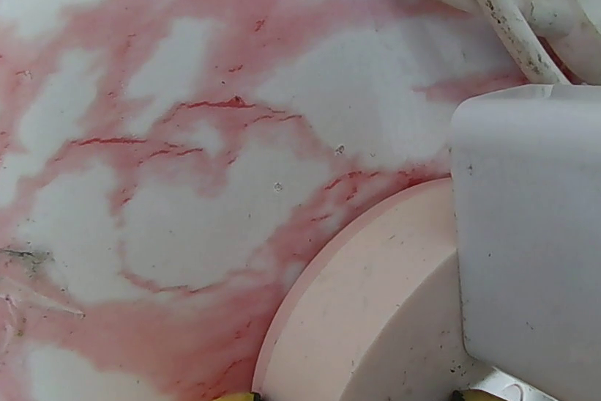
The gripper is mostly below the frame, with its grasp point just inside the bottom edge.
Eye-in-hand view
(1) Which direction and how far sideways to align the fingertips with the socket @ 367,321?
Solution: Around 0.8 cm to the right.
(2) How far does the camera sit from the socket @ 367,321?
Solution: That's 7.8 cm.
